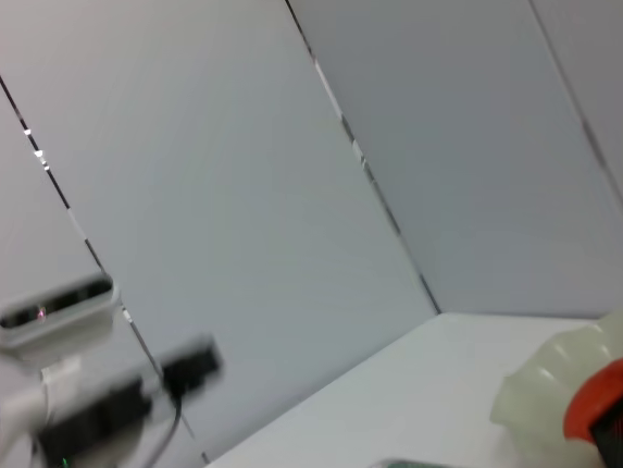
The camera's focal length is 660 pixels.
The depth of the point at (557,356) is 22.2 in.
Between the point at (585,96) and the point at (212,138), the nearer to the camera turns out to be the point at (585,96).
The range from the camera to the point at (369,45) is 32.6 in.
Looking through the camera, the point at (103,366) is about 34.1 in away.
